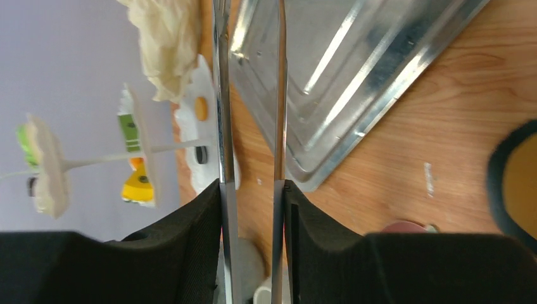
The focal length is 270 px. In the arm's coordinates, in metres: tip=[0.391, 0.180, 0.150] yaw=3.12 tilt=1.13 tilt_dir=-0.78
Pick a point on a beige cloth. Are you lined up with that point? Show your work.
Beige cloth: pixel (166, 21)
Where the gripper would land, going straight down: (397, 156)
Gap right in the image ≈ -0.392 m
Gap up in the image ≈ 0.174 m
Image right, in the arm's axes = (cos(yaw), sin(yaw)) = (cos(3.12), sin(3.12)) = (-1.000, 0.022)
Image up, in the arm's axes = (-sin(yaw), cos(yaw)) = (-0.022, -1.000)
Move = gap right · image right + gap up · image up = -0.392 · (-1.000, 0.022) + 0.174 · (-0.022, -1.000) = (0.388, -0.183) m
Target = tip + move = (0.391, 0.180) + (0.388, -0.183) = (0.779, -0.003) m
Length of the move = √(0.388² + (-0.183)²) = 0.429 m
Lined up (within 0.02 m)? 0.429 ≥ 0.02, so no
